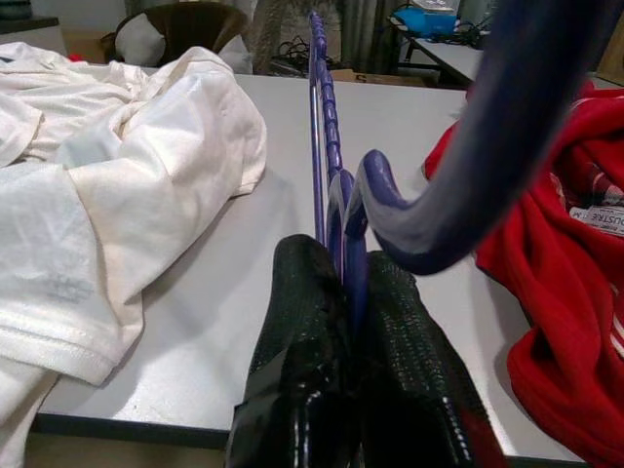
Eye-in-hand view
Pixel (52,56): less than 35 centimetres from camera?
No.
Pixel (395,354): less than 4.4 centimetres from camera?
No.
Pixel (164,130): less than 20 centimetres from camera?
No.
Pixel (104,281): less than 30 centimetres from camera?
Yes.
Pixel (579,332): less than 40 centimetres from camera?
Yes.
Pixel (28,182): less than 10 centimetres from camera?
No.
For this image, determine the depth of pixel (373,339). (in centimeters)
6.4 centimetres.
